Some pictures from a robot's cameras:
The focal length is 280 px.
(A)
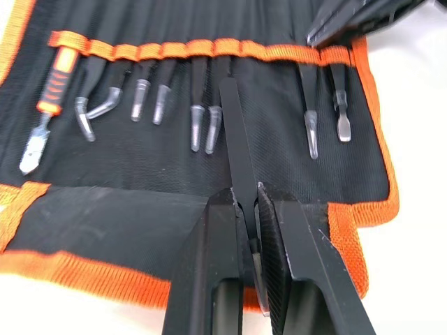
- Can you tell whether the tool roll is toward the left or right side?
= left
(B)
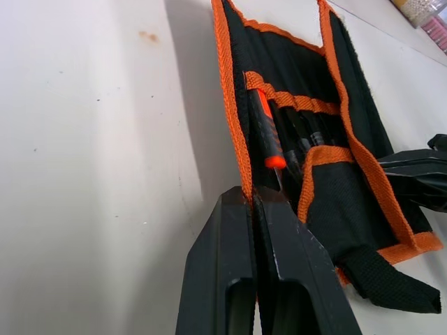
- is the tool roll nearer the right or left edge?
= right
